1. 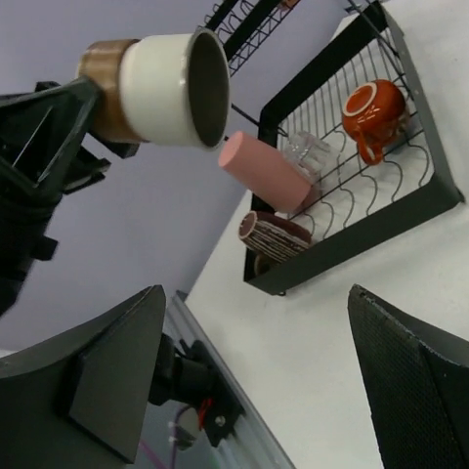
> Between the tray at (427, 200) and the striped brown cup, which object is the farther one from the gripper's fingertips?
the striped brown cup
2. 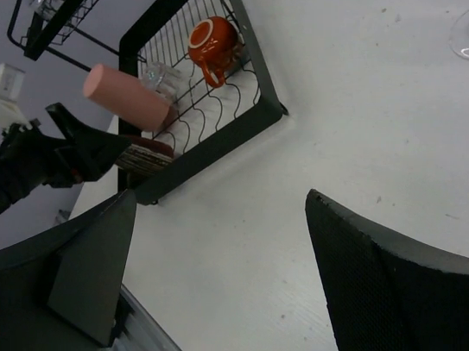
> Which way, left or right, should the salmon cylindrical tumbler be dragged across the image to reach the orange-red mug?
right
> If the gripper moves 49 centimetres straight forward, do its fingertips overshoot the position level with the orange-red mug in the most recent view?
yes
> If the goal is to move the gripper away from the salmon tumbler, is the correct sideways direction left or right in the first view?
left
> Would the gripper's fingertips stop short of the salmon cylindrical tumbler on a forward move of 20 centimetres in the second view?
yes
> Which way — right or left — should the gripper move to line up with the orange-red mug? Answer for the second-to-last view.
right
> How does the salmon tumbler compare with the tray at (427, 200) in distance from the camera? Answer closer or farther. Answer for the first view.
farther
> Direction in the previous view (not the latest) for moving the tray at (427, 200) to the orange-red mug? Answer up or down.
up
